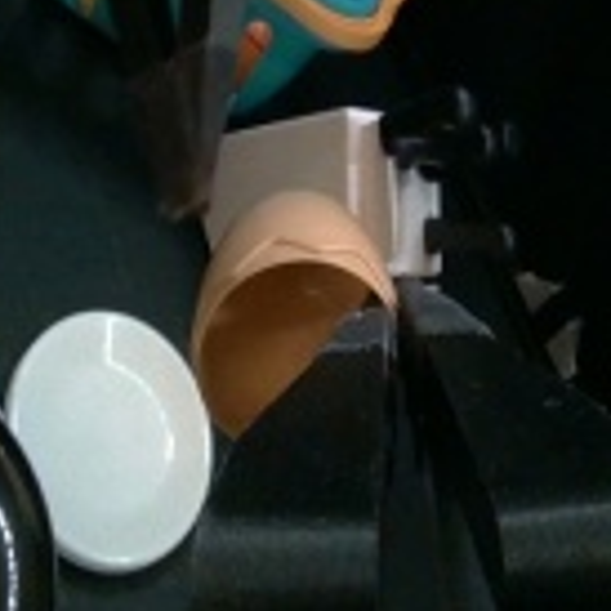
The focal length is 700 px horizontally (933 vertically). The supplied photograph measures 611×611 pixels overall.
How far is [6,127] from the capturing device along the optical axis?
0.428 metres

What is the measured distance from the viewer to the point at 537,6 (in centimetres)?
77.6

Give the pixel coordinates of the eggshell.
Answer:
(283,314)

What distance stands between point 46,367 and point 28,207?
0.272ft

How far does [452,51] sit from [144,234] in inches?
21.74

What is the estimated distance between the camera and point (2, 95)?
0.437m

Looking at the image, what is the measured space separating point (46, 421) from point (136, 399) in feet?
0.157

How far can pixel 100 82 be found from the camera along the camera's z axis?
488mm

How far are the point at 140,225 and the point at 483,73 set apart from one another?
0.537m

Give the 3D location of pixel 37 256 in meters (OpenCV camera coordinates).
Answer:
(-0.149, -0.021, 0.402)

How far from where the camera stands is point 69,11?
500 millimetres

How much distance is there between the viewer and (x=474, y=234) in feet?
1.524

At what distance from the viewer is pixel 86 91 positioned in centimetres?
47.6

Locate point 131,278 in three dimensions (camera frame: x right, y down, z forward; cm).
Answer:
(-10.3, -1.3, 42.9)

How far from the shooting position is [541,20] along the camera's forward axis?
77.5 centimetres

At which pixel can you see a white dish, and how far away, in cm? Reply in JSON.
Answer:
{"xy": [104, 425], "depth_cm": 37.6}
